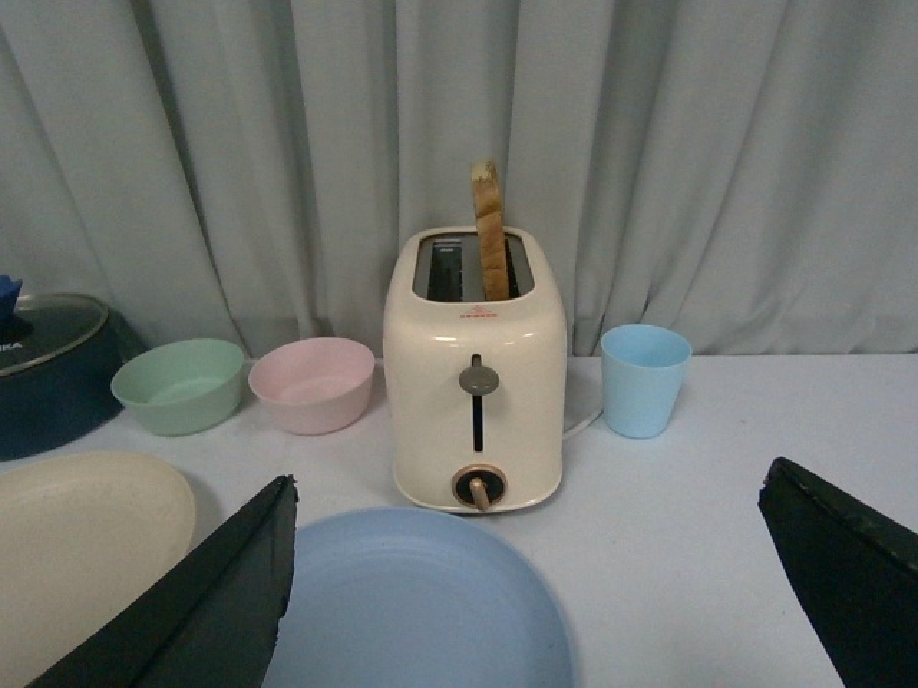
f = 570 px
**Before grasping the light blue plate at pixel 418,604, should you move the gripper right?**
no

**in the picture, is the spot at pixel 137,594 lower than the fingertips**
yes

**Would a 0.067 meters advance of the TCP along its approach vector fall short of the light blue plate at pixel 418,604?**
yes

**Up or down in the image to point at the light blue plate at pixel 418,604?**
down

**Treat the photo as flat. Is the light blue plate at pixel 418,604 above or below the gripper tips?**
below

